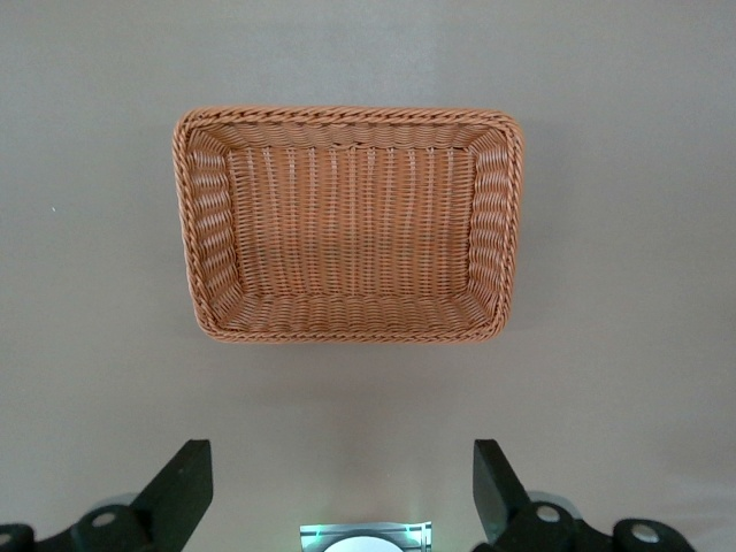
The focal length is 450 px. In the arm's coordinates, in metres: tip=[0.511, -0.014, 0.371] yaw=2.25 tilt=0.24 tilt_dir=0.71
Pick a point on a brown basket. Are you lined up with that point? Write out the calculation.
Brown basket: at (338, 223)
Going straight down, the gripper lands at: (359, 230)
Offset right in the image ≈ -0.023 m
Offset up in the image ≈ 0.010 m
Image right, in the arm's axes = (cos(yaw), sin(yaw)) = (cos(2.25), sin(2.25)) = (-0.628, 0.778)
Image up, in the arm's axes = (-sin(yaw), cos(yaw)) = (-0.778, -0.628)
Move = offset right · image right + offset up · image up = -0.023 · (-0.628, 0.778) + 0.010 · (-0.778, -0.628) = (0.007, -0.024) m
Target = tip + move = (0.511, -0.014) + (0.007, -0.024) = (0.518, -0.038) m
Distance to move = √(0.007² + (-0.024)²) = 0.025 m
Lined up (within 0.02 m)? 0.025 ≥ 0.02, so no
